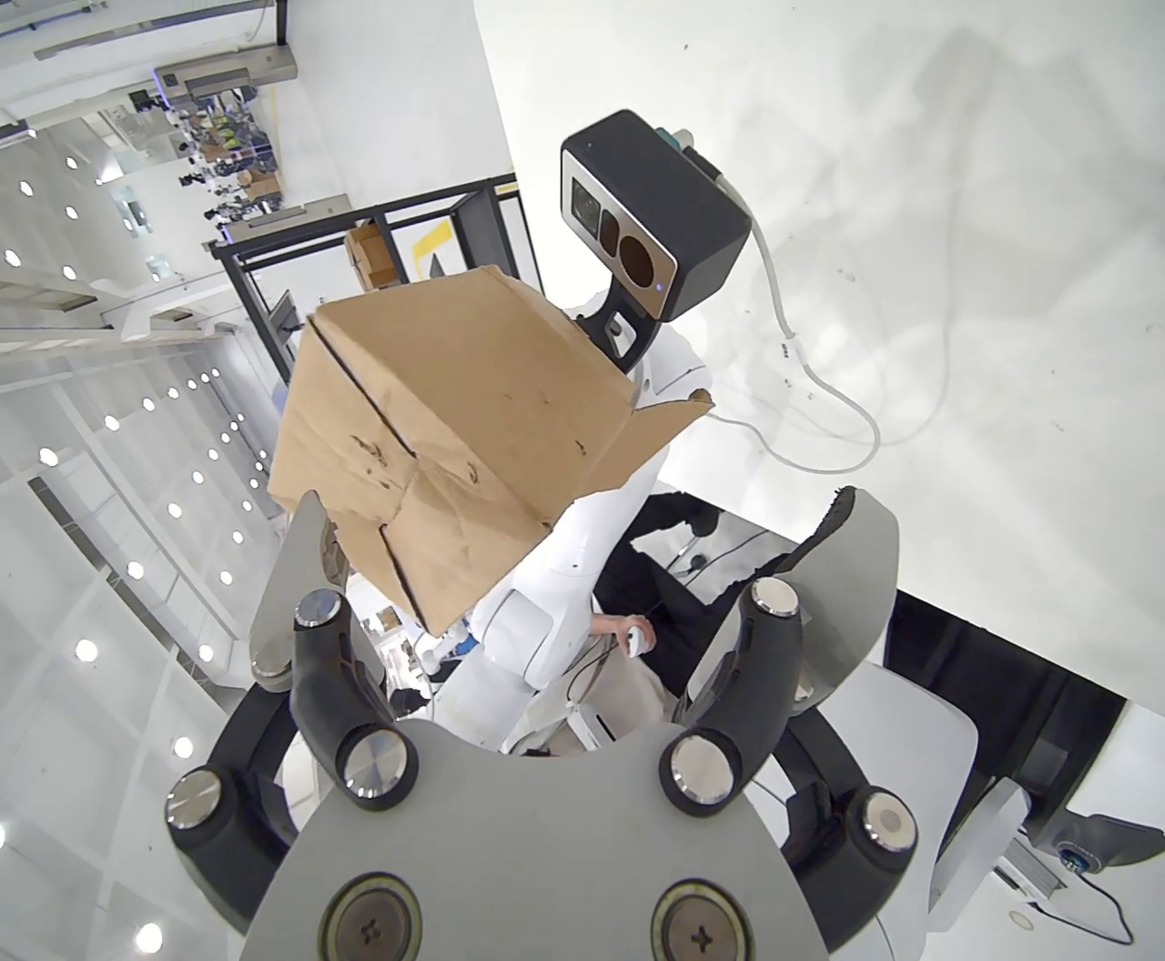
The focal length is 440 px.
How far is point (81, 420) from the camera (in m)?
3.42
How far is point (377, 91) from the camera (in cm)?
229.4
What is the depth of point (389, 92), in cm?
219.1
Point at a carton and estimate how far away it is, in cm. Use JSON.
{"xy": [454, 429], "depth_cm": 11.5}
